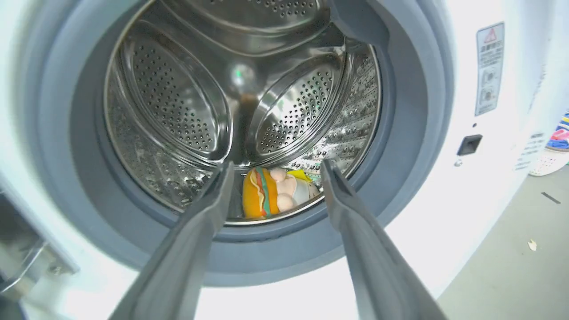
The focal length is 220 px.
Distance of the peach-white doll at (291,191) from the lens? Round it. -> Its depth is about 44 centimeters.
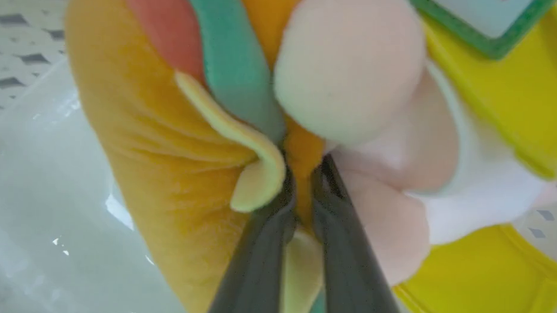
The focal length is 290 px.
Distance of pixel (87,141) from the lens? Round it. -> Its depth is about 13 centimeters.
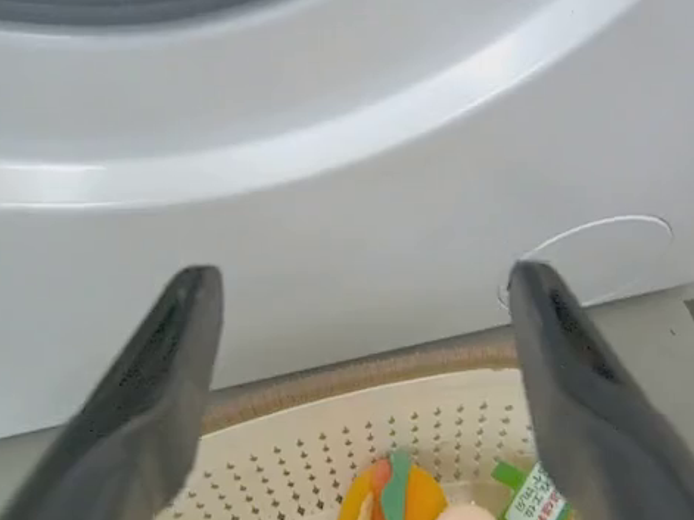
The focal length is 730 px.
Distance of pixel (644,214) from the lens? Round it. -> Its depth is about 41 centimeters.
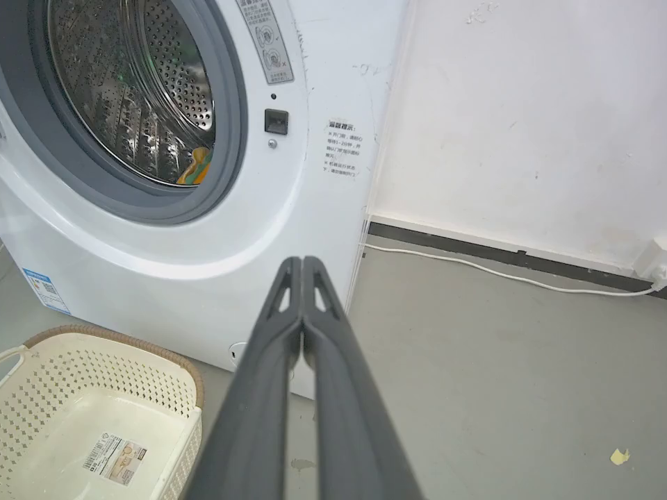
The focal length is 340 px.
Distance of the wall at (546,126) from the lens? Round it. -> Its depth is about 73 centimeters.
